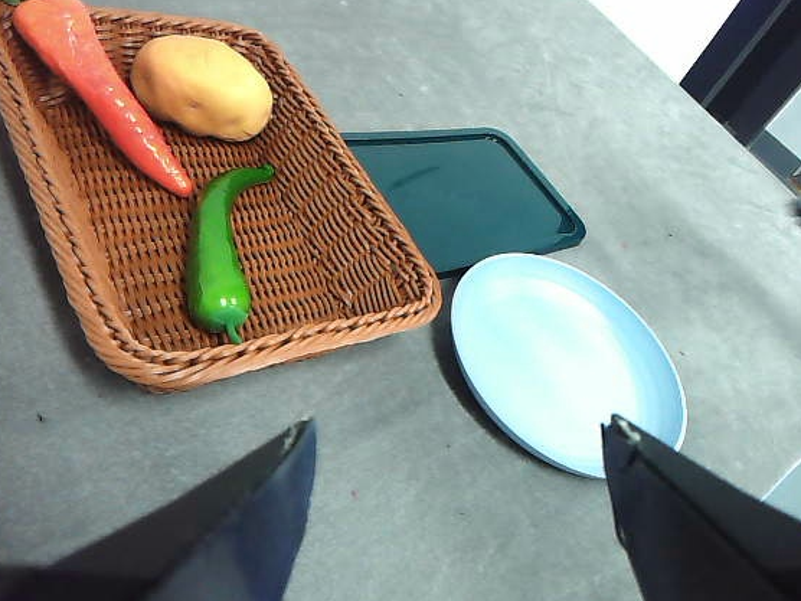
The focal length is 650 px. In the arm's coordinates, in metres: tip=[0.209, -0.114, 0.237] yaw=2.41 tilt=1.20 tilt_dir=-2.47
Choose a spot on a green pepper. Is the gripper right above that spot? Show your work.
Green pepper: pixel (216, 255)
Going straight down, the gripper lands: below the picture
Error right in the picture ≈ -0.078 m
Error up in the picture ≈ 0.220 m
Picture right, in the arm's axes = (cos(yaw), sin(yaw)) = (cos(2.41), sin(2.41)) = (-0.744, 0.668)
Picture up, in the arm's axes = (-sin(yaw), cos(yaw)) = (-0.668, -0.744)
Move = error right × picture right + error up × picture up = -0.078 × (-0.744, 0.668) + 0.220 × (-0.668, -0.744) = (-0.089, -0.216) m
Target = tip + move = (0.209, -0.114) + (-0.089, -0.216) = (0.120, -0.330) m
Distance to move = √((-0.089)² + (-0.216)²) = 0.234 m
Lined up (within 0.02 m)? 0.234 ≥ 0.02, so no
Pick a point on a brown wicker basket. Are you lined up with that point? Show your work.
Brown wicker basket: pixel (77, 270)
Going straight down, the gripper lands: below the picture
Error right in the picture ≈ -0.127 m
Error up in the picture ≈ 0.161 m
Picture right, in the arm's axes = (cos(yaw), sin(yaw)) = (cos(2.41), sin(2.41)) = (-0.744, 0.668)
Picture up, in the arm's axes = (-sin(yaw), cos(yaw)) = (-0.668, -0.744)
Move = error right × picture right + error up × picture up = -0.127 × (-0.744, 0.668) + 0.161 × (-0.668, -0.744) = (-0.013, -0.205) m
Target = tip + move = (0.209, -0.114) + (-0.013, -0.205) = (0.196, -0.319) m
Distance to move = √((-0.013)² + (-0.205)²) = 0.205 m
Lined up (within 0.02 m)? 0.205 ≥ 0.02, so no
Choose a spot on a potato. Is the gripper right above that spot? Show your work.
Potato: pixel (202, 87)
Going straight down, the gripper lands: below the picture
Error right in the picture ≈ -0.122 m
Error up in the picture ≈ 0.343 m
Picture right, in the arm's axes = (cos(yaw), sin(yaw)) = (cos(2.41), sin(2.41)) = (-0.744, 0.668)
Picture up, in the arm's axes = (-sin(yaw), cos(yaw)) = (-0.668, -0.744)
Move = error right × picture right + error up × picture up = -0.122 × (-0.744, 0.668) + 0.343 × (-0.668, -0.744) = (-0.138, -0.337) m
Target = tip + move = (0.209, -0.114) + (-0.138, -0.337) = (0.071, -0.451) m
Distance to move = √((-0.138)² + (-0.337)²) = 0.364 m
Lined up (within 0.02 m)? 0.364 ≥ 0.02, so no
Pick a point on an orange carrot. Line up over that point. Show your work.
Orange carrot: pixel (105, 82)
Going straight down, the gripper lands: below the picture
Error right in the picture ≈ -0.170 m
Error up in the picture ≈ 0.309 m
Picture right, in the arm's axes = (cos(yaw), sin(yaw)) = (cos(2.41), sin(2.41)) = (-0.744, 0.668)
Picture up, in the arm's axes = (-sin(yaw), cos(yaw)) = (-0.668, -0.744)
Move = error right × picture right + error up × picture up = -0.170 × (-0.744, 0.668) + 0.309 × (-0.668, -0.744) = (-0.080, -0.343) m
Target = tip + move = (0.209, -0.114) + (-0.080, -0.343) = (0.129, -0.457) m
Distance to move = √((-0.080)² + (-0.343)²) = 0.352 m
Lined up already (within 0.02 m)? 0.352 ≥ 0.02, so no
